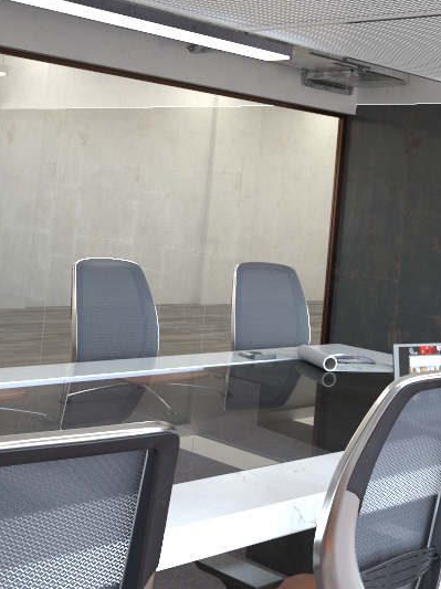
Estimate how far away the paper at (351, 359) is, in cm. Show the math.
Edges: (298, 356), (392, 358)
Real size: about 45.6 cm
Size in the image = sqrt((392 - 298)^2 + (358 - 356)^2) = 94 px
Focal length: about 980 px
Distance from the camera = focal length * real size / size in the image = 980 * 45.6 / 94 = 475.4 cm
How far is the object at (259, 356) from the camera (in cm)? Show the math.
Edges: (238, 355), (276, 355)
Real size: about 18.5 cm
Size in the image = 276 - 238 = 38 px
Distance from the camera = focal length * real size / size in the image = 980 * 18.5 / 38 = 477.1 cm
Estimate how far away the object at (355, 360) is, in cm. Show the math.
Edges: (336, 358), (375, 361)
Real size: about 19.3 cm
Size in the image = sqrt((375 - 336)^2 + (361 - 358)^2) = 39 px
Distance from the camera = focal length * real size / size in the image = 980 * 19.3 / 39 = 485.0 cm
